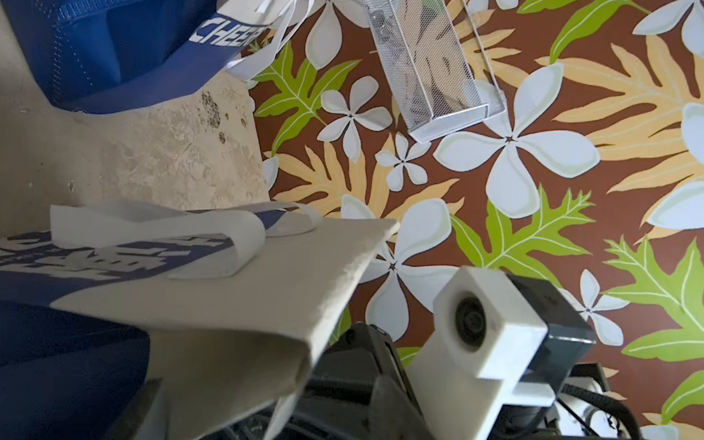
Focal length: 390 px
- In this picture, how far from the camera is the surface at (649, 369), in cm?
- Its depth is about 67.2 cm.
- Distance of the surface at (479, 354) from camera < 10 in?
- Yes
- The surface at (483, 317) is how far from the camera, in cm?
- Roughly 17.0 cm from the viewpoint.
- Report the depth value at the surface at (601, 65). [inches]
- I'd estimate 26.1 in.
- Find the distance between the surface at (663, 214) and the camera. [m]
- Roughly 0.657 m.
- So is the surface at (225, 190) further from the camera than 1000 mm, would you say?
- No
